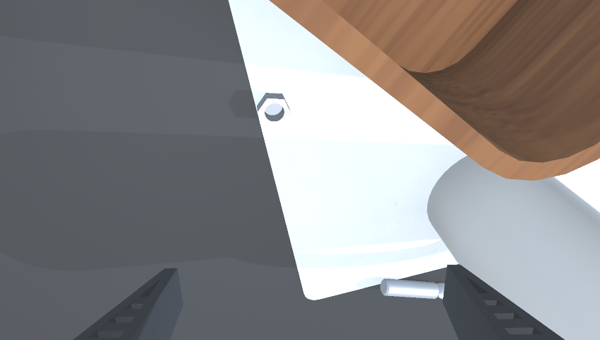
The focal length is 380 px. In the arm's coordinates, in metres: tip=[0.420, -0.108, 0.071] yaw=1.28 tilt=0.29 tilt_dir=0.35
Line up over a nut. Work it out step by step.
Nut: at (277, 117)
Spot straight below the gripper: (268, 106)
Error right in the image ≈ 0.003 m
Error up in the image ≈ -0.004 m
Image right, in the arm's axes = (cos(yaw), sin(yaw)) = (cos(1.28), sin(1.28)) = (0.287, 0.958)
Image up, in the arm's axes = (-sin(yaw), cos(yaw)) = (-0.958, 0.287)
Move = error right * image right + error up * image up = 0.003 * (0.287, 0.958) + (-0.004) * (-0.958, 0.287) = (0.005, 0.002) m
New position = tip + move = (0.420, -0.108) + (0.005, 0.002) = (0.425, -0.106) m
Distance to move = sqrt(0.005^2 + 0.002^2) = 0.005 m
Already lined up (within 0.02 m)? 0.005 < 0.02, so yes
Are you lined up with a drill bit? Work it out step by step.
Drill bit: at (412, 288)
Spot straight below the gripper: (268, 106)
Error right in the image ≈ 0.084 m
Error up in the image ≈ -0.133 m
Image right, in the arm's axes = (cos(yaw), sin(yaw)) = (cos(1.28), sin(1.28)) = (0.287, 0.958)
Image up, in the arm's axes = (-sin(yaw), cos(yaw)) = (-0.958, 0.287)
Move = error right * image right + error up * image up = 0.084 * (0.287, 0.958) + (-0.133) * (-0.958, 0.287) = (0.152, 0.042) m
New position = tip + move = (0.420, -0.108) + (0.152, 0.042) = (0.572, -0.066) m
Distance to move = sqrt(0.152^2 + 0.042^2) = 0.158 m
Lined up (within 0.02 m)? 0.158 >= 0.02, so no
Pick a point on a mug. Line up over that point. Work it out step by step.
Mug: at (524, 243)
Spot straight below the gripper: (268, 106)
Error right in the image ≈ 0.099 m
Error up in the image ≈ -0.045 m
Image right, in the arm's axes = (cos(yaw), sin(yaw)) = (cos(1.28), sin(1.28)) = (0.287, 0.958)
Image up, in the arm's axes = (-sin(yaw), cos(yaw)) = (-0.958, 0.287)
Move = error right * image right + error up * image up = 0.099 * (0.287, 0.958) + (-0.045) * (-0.958, 0.287) = (0.072, 0.082) m
New position = tip + move = (0.420, -0.108) + (0.072, 0.082) = (0.492, -0.026) m
Distance to move = sqrt(0.072^2 + 0.082^2) = 0.109 m
Already lined up (within 0.02 m)? 0.109 >= 0.02, so no
